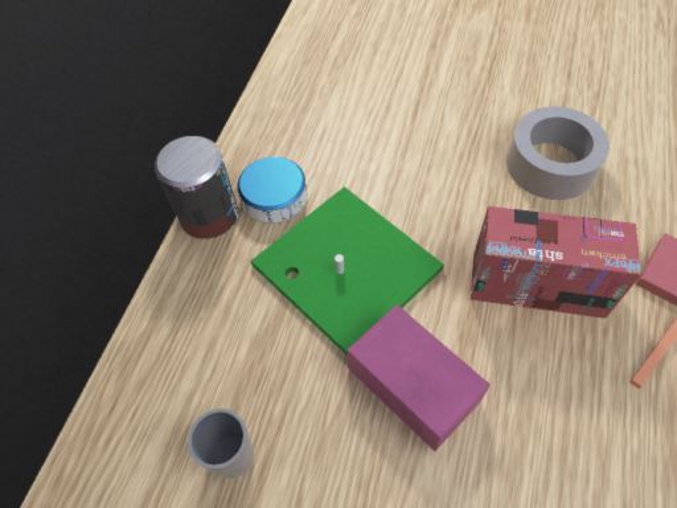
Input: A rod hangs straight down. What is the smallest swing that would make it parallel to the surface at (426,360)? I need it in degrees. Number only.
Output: 90
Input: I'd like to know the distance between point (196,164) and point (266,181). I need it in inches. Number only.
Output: 4.1
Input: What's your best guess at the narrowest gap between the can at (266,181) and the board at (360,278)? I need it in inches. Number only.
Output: 0.6
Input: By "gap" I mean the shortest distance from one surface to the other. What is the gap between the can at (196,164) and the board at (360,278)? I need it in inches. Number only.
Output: 2.2
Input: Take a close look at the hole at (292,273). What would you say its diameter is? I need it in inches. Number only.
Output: 0.6
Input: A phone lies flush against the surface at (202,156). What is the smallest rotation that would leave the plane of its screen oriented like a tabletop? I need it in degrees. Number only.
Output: 0
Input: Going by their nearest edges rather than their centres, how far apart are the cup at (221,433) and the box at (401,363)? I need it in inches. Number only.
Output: 4.7
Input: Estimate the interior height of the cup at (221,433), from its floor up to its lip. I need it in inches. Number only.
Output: 2.6
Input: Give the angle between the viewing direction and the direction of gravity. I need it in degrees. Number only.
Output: 32
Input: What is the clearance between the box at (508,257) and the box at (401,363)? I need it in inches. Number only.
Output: 3.2
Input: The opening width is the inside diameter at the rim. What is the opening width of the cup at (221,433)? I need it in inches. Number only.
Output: 1.8
